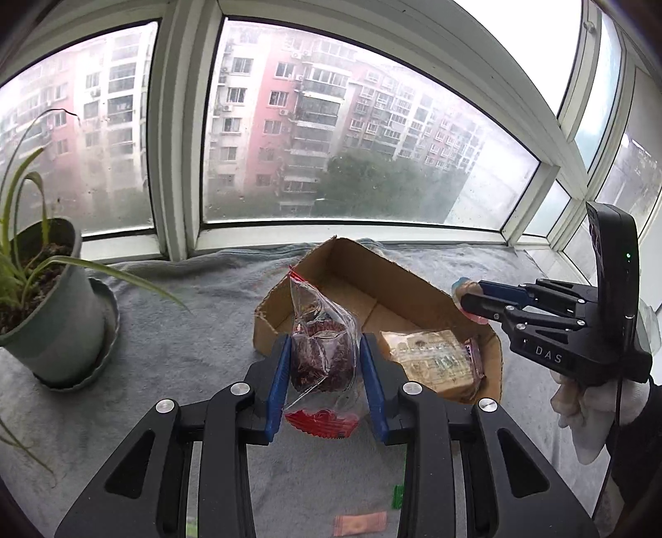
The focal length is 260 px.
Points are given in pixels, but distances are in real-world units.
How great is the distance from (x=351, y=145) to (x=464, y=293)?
25.8cm

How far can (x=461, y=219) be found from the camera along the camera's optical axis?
1.834 feet

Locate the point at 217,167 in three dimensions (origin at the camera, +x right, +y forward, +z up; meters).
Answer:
(-0.138, 0.281, 0.136)

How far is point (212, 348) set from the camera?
0.767 feet

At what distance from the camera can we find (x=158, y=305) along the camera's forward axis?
0.809 ft

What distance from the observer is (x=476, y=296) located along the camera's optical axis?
0.182 m

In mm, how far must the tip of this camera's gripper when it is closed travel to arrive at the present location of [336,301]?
189

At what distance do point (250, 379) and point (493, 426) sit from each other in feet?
0.269

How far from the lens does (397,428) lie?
0.064m

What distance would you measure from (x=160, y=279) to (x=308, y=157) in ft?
0.831

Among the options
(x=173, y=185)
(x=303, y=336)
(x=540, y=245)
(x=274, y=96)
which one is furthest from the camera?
(x=540, y=245)

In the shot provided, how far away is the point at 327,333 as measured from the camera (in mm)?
114

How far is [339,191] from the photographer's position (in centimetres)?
38.3

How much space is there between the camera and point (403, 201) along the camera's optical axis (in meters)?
0.448

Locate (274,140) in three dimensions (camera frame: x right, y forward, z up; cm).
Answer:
(-6.7, 28.8, 17.1)

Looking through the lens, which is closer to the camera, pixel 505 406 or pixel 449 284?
pixel 505 406

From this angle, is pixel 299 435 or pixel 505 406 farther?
pixel 505 406

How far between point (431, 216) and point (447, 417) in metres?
0.514

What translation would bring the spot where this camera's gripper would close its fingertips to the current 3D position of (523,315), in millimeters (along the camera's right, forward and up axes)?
(134, 3, 7)

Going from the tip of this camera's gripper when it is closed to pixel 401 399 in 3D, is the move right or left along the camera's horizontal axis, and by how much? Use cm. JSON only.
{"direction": "right", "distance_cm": 2.5}

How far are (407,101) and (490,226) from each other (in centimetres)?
52.4

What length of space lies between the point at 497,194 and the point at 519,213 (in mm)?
162

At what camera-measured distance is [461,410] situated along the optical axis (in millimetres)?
67

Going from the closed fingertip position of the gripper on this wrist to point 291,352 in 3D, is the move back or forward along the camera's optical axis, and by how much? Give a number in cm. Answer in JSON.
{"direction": "back", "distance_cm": 1.9}

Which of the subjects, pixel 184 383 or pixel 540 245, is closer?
pixel 184 383

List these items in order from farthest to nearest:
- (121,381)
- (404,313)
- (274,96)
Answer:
(404,313), (274,96), (121,381)

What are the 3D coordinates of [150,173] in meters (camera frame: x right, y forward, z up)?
(-0.193, 0.214, 0.112)
